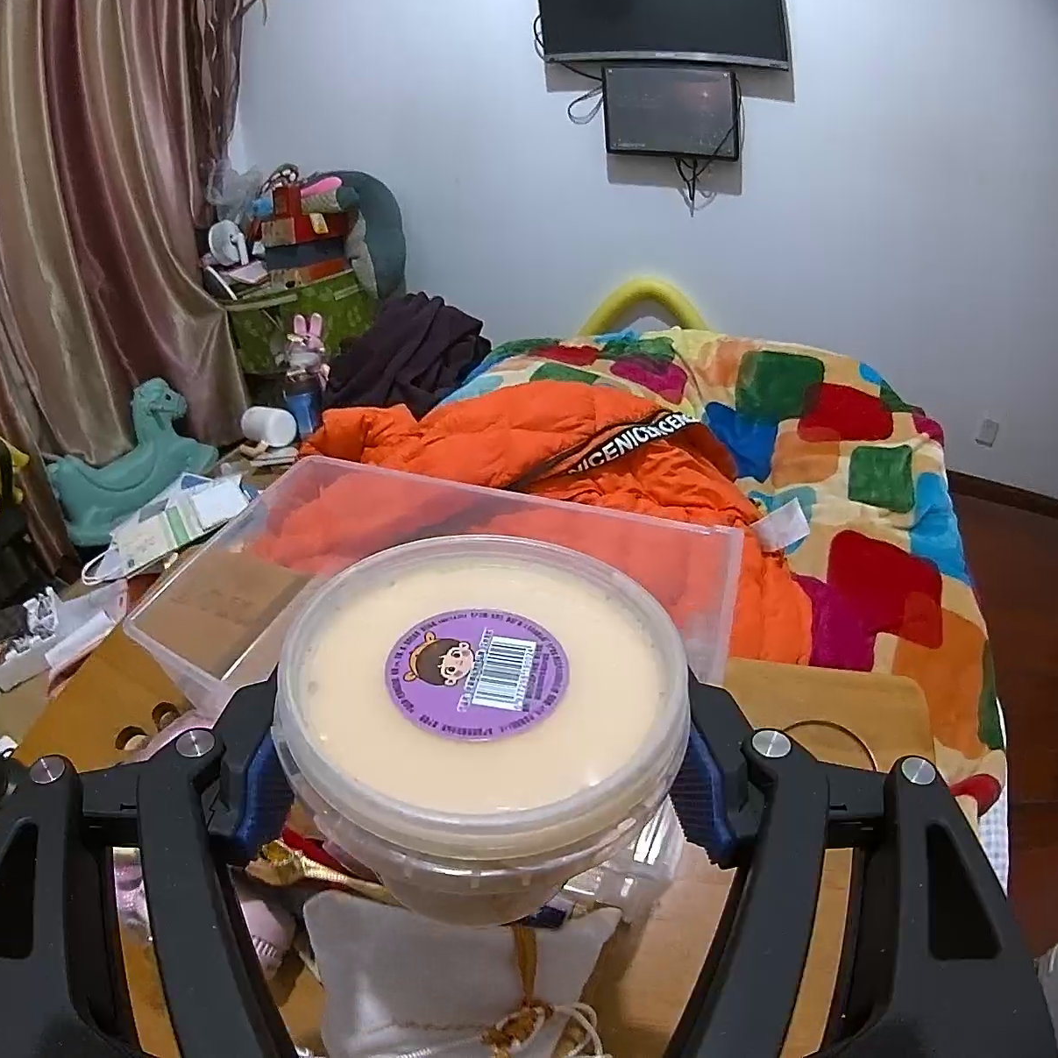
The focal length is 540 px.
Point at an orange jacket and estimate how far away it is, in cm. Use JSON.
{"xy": [504, 438], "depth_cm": 40.7}
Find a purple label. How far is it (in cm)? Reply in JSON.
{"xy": [470, 676], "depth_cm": 8.0}
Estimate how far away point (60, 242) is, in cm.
120.1
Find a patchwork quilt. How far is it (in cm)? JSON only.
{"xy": [816, 430], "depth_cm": 66.3}
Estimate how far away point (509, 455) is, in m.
0.40
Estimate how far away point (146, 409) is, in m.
1.59
